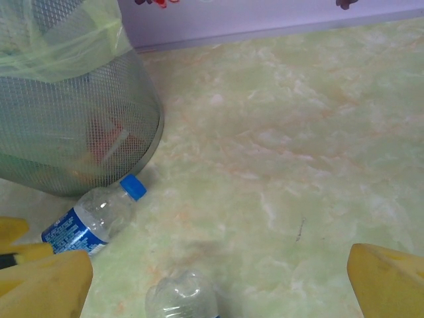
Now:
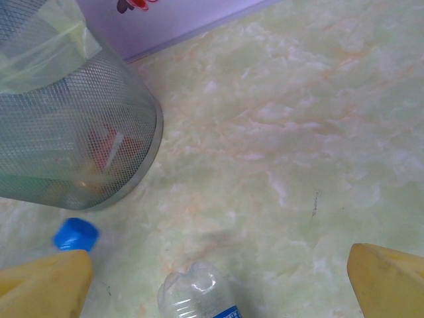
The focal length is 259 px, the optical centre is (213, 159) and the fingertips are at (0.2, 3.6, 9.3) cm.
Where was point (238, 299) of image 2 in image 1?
[219, 309]
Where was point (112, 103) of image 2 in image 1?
[124, 99]
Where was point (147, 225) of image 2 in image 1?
[135, 224]
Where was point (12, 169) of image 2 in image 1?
[10, 149]
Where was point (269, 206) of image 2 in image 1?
[259, 225]
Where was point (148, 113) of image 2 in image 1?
[152, 113]
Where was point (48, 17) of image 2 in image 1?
[91, 10]
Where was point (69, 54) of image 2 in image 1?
[102, 50]
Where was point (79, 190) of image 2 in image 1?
[70, 178]
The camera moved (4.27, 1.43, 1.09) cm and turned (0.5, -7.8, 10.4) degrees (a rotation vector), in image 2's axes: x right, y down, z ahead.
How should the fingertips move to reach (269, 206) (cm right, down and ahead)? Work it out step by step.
In image 1: (259, 225)
Lens distortion: small
Corrected for the turn = (259, 225) rotated by (-0.5, 7.8, -10.4) degrees = (308, 217)
Shift in x = 308 - 269 = 39 px
Pixels from centre = 308 - 213 = 95 px
Depth = (focal length * move right - pixels from centre * move ahead) / shift = (259 * 4.27 - 95 * 1.09) / 39 = (1105.93 - 103.55) / 39 = 1002.38 / 39 = 25.7 cm
Right of the camera = (x - centre x) * depth / focal length = (269 - 213) * 25.7 / 259 = 5.6 cm
Down from the camera = (y - centre y) * depth / focal length = (206 - 159) * 25.7 / 259 = 4.7 cm
From the fingertips = (right, down, depth) - fingertips = (5.6, 4.7, 25.7) - (0.2, 3.6, 9.3) = (5.4, 1.1, 16.4) cm
Would closing now pinch that exact spot? no
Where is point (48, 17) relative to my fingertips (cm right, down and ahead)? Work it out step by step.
In image 1: (91, 10)
Lens distortion: small
Corrected for the turn = (91, 10) rotated by (-0.5, 7.8, -10.4) degrees = (109, 41)
Shift in x = 109 - 48 = 61 px
Pixels from centre = 109 - 213 = -104 px
Depth = (focal length * move right - pixels from centre * move ahead) / shift = (259 * 4.27 - (-104) * 1.09) / 61 = (1105.93 - (-113.36)) / 61 = 1219.29 / 61 = 20.0 cm
Right of the camera: about -12.9 cm
Down from the camera: about -11.1 cm
From the fingertips = (right, down, depth) - fingertips = (-12.9, -11.1, 20.0) - (0.2, 3.6, 9.3) = (-13.1, -14.7, 10.7) cm
Would closing now pinch that exact spot? no
